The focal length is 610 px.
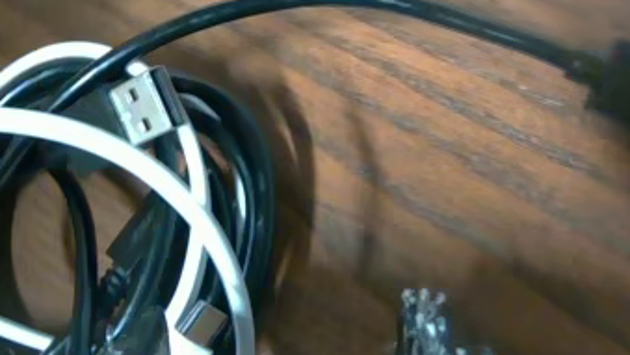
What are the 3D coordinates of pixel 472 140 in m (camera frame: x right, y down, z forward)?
(0.034, -0.008, 0.133)

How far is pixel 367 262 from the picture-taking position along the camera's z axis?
129mm

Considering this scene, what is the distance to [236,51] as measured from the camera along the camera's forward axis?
0.507ft

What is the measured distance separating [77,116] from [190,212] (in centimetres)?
3.6

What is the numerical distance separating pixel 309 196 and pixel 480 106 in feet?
0.140

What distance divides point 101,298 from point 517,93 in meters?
0.098

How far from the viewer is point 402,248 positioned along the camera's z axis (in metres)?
0.128

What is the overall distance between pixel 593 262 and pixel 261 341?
6.7 cm

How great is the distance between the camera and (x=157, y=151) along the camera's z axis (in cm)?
12.0

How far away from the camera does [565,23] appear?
13.8 centimetres

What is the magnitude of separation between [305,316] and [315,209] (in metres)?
0.023

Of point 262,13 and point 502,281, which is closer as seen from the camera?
point 502,281

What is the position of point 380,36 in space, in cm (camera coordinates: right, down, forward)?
(1.6, -3.5, 14.7)

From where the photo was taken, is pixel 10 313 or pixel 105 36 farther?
pixel 105 36

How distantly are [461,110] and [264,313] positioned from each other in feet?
0.202

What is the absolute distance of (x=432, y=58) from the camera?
14.2 cm

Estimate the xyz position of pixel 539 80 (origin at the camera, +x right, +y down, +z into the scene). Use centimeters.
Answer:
(4.9, -2.1, 13.5)

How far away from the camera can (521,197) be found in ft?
0.416

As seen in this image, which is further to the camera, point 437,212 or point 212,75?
point 212,75

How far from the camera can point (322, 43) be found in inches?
5.89

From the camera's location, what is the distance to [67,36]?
0.554 ft

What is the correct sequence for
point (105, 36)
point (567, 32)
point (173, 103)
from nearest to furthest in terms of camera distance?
point (173, 103) → point (567, 32) → point (105, 36)

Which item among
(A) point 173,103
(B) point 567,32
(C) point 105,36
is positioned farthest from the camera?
(C) point 105,36
